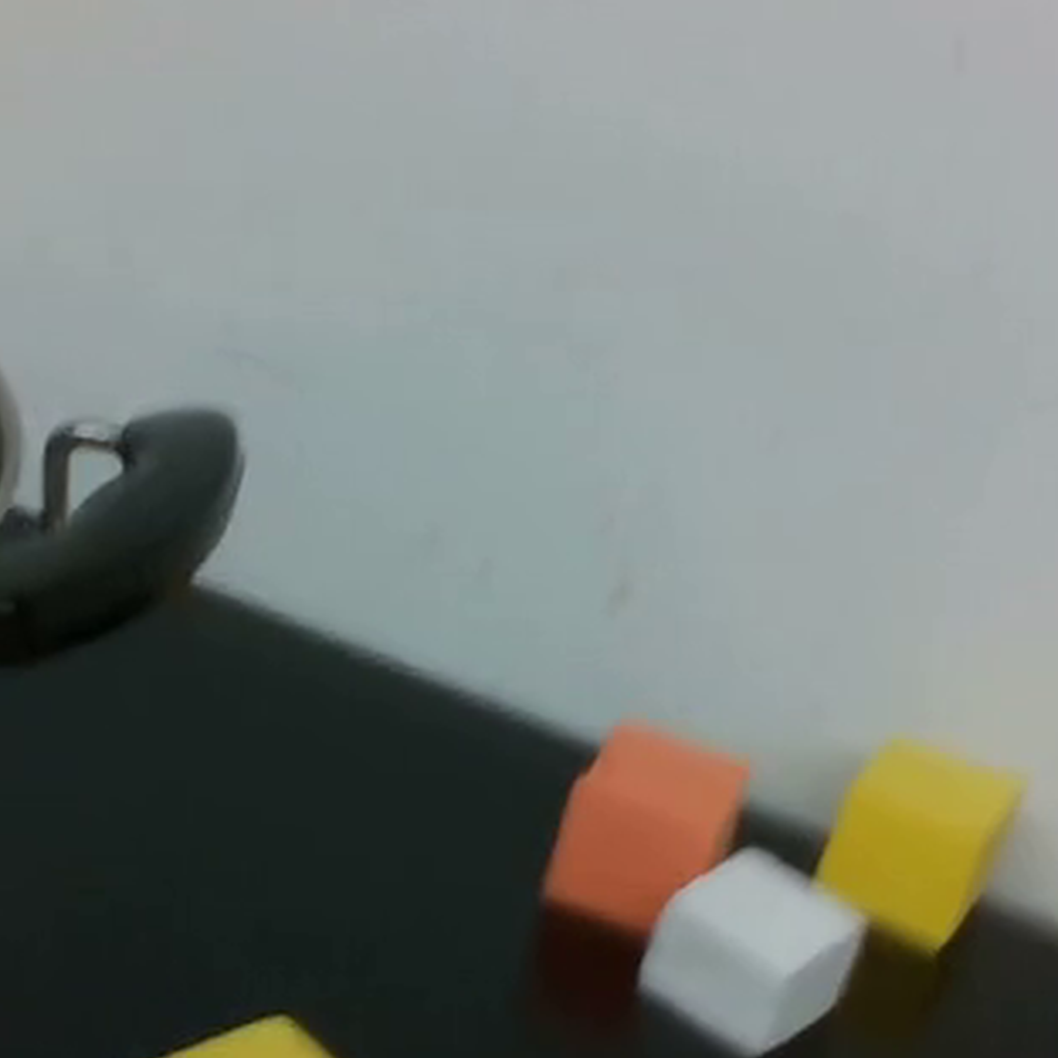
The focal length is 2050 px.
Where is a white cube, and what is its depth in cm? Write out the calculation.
Position in the image: (751, 947)
Edge pixels: (672, 899), (833, 1006)
Size in pixels = sqrt((833 - 672)^2 + (1006 - 899)^2) = 193 px
True size: about 4.6 cm
Distance = focal length * true size / size in pixels = 2050 * 4.6 / 193 = 48.9 cm
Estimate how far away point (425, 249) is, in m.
0.549
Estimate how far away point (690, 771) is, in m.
0.500
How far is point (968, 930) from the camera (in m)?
0.525
